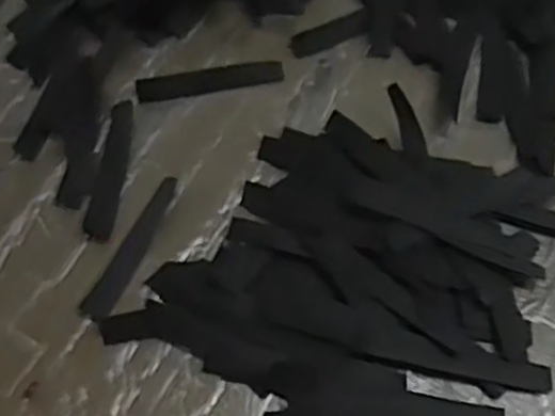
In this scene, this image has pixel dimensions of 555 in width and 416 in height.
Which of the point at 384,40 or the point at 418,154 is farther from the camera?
the point at 384,40

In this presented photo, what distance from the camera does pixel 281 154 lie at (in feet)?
1.448

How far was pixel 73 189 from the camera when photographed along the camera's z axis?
1.437 ft

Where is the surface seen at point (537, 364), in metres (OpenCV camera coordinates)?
(0.131, 0.079, 0.381)

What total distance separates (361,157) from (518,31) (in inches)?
5.30

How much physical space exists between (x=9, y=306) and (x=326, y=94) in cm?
22.2

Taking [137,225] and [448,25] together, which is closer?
[137,225]

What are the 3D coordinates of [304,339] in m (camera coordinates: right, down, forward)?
(0.014, 0.067, 0.384)

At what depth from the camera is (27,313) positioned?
40.2 cm

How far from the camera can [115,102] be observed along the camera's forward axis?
1.524 feet

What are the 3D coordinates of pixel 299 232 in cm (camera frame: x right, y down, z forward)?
(1.2, 1.3, 40.8)

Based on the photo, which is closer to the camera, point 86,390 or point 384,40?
point 86,390

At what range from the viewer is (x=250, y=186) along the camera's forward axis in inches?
17.10

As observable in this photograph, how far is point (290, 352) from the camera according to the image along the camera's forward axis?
38.4 centimetres

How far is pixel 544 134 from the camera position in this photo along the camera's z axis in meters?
0.444

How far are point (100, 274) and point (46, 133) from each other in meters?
0.103

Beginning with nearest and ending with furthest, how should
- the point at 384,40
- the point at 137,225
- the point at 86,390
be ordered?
the point at 86,390 < the point at 137,225 < the point at 384,40

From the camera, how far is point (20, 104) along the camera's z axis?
468mm

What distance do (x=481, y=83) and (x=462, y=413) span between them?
0.202 metres

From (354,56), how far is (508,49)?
0.094m

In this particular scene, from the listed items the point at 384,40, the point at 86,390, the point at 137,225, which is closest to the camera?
the point at 86,390

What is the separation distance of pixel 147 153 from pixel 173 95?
0.146 feet

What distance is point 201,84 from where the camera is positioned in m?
0.475
